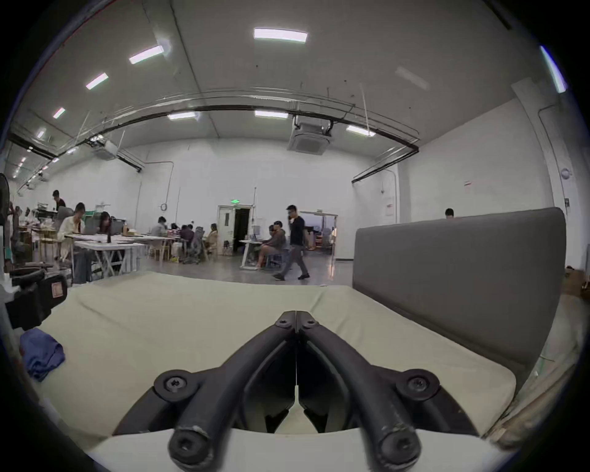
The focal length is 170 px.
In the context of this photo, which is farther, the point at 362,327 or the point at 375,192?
the point at 375,192

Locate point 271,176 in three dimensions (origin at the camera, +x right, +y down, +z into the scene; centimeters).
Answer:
(-102.4, -259.5, 723.7)

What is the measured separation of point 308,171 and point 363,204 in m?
3.034

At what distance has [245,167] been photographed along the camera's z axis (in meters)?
7.062

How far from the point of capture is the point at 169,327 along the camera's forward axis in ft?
1.691

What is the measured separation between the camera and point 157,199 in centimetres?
631.9

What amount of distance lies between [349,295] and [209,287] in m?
1.019

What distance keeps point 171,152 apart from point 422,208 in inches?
463.55

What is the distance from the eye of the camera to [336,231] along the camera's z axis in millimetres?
7701

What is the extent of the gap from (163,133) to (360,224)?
10385 millimetres

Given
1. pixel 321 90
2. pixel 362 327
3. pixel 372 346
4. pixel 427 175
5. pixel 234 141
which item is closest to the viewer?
pixel 372 346

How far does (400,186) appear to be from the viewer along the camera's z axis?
682.7 centimetres

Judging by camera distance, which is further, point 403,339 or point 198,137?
point 198,137

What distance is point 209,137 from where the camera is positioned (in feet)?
18.913

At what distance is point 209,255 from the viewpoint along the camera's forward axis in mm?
5532

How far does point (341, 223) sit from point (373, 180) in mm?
2901

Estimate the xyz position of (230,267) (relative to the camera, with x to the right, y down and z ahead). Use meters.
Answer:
(-1.784, 0.862, 4.550)

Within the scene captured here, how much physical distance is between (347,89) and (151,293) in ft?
19.770

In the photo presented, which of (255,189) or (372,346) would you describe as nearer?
(372,346)

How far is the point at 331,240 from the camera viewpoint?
25.629 ft

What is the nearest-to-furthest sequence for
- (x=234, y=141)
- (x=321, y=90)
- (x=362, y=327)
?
(x=362, y=327), (x=321, y=90), (x=234, y=141)

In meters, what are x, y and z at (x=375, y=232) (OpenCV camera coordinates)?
(0.573, -0.026, 1.165)

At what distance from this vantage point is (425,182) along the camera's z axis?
19.258 feet
